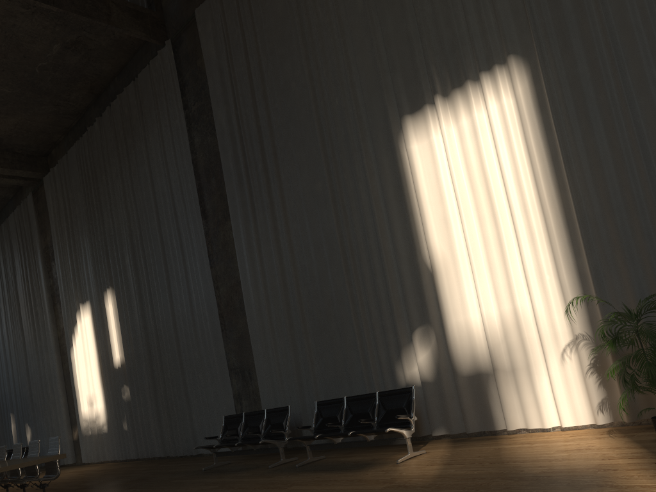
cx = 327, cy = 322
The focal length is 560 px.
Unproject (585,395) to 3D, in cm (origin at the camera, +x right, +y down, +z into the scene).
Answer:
(289, 82, 631)

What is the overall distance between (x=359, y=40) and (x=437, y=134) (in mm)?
2065

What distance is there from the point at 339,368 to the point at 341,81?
14.4 ft

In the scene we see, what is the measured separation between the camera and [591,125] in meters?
6.05

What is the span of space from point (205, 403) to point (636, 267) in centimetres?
841

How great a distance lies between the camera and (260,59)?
981 cm

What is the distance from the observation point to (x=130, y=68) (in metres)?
13.3

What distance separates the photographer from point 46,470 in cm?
890

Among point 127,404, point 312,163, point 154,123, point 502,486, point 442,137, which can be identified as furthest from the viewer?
point 127,404

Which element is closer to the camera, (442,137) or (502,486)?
(502,486)

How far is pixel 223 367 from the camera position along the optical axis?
1113 cm

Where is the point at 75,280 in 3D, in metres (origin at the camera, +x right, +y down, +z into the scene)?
(-7.13, -1.16, 15.87)

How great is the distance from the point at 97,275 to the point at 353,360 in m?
9.12

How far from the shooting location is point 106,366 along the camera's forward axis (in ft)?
47.9

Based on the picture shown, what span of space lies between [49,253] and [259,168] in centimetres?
1069

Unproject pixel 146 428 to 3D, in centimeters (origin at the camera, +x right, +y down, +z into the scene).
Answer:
(-429, 251, 1330)

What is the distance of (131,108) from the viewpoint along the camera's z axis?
1302 centimetres

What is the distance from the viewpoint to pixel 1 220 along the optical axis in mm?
20526

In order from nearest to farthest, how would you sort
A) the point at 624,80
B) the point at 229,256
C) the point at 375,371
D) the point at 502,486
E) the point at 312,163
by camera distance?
the point at 502,486
the point at 624,80
the point at 375,371
the point at 312,163
the point at 229,256

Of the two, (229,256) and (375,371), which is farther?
(229,256)

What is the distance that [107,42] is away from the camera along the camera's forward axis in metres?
12.5

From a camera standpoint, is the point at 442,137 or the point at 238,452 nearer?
the point at 442,137

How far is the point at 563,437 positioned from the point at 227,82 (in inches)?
330
